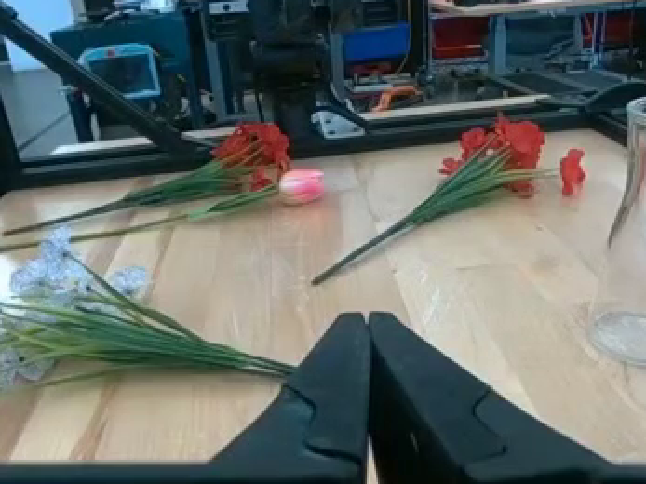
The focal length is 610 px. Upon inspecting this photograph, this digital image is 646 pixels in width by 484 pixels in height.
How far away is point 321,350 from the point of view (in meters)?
0.089

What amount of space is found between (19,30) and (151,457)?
0.532 metres

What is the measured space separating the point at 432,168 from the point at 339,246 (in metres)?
0.203

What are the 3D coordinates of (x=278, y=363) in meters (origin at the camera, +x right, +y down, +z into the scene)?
(-0.027, 0.073, 0.366)

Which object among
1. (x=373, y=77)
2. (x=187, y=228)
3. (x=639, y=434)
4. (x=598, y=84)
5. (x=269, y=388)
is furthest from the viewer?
(x=373, y=77)

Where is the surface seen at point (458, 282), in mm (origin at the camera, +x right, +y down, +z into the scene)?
(98, 29, 441)

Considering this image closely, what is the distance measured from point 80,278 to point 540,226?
363 mm

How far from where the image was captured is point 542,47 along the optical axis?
3.459m

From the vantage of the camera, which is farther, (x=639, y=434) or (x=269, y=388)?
(x=269, y=388)

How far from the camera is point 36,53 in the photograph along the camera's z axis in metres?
0.654

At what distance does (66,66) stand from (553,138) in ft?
1.853

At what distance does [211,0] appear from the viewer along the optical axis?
54.5 centimetres

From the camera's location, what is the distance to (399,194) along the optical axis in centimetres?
60.3

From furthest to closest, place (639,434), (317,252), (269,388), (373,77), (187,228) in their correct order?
(373,77) → (187,228) → (317,252) → (269,388) → (639,434)

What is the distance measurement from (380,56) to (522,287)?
3861 mm

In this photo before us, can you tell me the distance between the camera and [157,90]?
2.562m

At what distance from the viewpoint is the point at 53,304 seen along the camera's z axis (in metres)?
0.393

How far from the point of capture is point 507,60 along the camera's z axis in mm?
3323

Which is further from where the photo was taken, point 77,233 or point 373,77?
point 373,77

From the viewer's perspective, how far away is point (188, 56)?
259.1cm

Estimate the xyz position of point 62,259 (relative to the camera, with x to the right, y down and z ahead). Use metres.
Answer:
(-0.184, 0.012, 0.423)

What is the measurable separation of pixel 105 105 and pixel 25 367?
398 millimetres

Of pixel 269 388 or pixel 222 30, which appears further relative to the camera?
pixel 222 30
